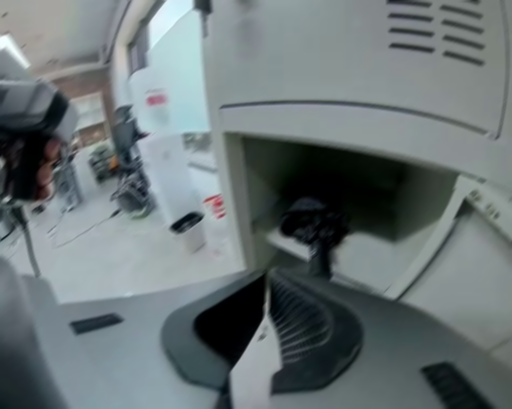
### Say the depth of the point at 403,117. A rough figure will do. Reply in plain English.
The distance between the lens and the point at 403,117 is 7 cm.

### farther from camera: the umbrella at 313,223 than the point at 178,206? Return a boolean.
false

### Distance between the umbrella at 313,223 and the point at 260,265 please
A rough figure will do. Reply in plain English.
A string stretched from the umbrella at 313,223 to the point at 260,265 would measure 19 cm.

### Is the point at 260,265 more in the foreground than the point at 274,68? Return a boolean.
false

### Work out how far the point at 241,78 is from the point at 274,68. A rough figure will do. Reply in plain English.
The vector from the point at 241,78 to the point at 274,68 has a length of 4 cm.

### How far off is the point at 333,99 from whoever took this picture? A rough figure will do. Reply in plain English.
Seen from the camera, the point at 333,99 lies at a depth of 9 cm.

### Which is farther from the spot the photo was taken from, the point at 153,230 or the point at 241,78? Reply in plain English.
Of the pair the point at 153,230 and the point at 241,78, the one farther out is the point at 153,230.

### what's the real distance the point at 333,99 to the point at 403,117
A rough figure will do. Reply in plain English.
In the real scene, the point at 333,99 and the point at 403,117 are separated by 5 cm, point to point.

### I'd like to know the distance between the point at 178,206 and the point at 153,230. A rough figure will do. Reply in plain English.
A string stretched from the point at 178,206 to the point at 153,230 would measure 44 cm.

